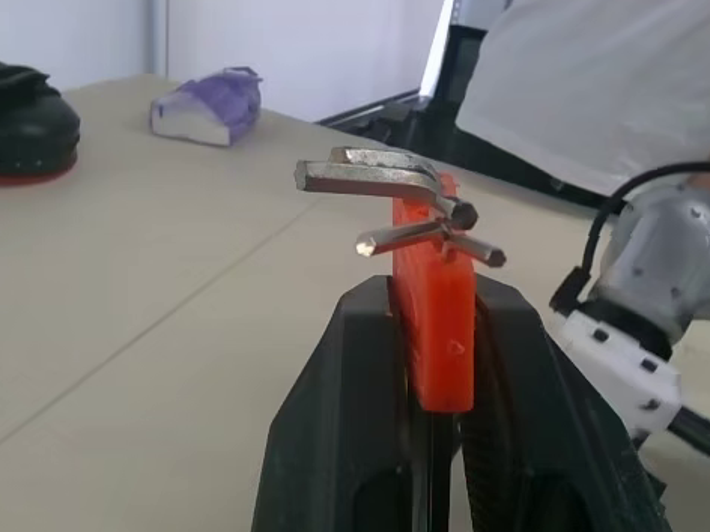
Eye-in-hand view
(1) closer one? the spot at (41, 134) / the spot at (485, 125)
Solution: the spot at (41, 134)
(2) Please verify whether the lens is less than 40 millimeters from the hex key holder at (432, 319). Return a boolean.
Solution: false
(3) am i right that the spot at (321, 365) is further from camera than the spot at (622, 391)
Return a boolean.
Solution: false
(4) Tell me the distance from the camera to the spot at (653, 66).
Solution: around 627 millimeters
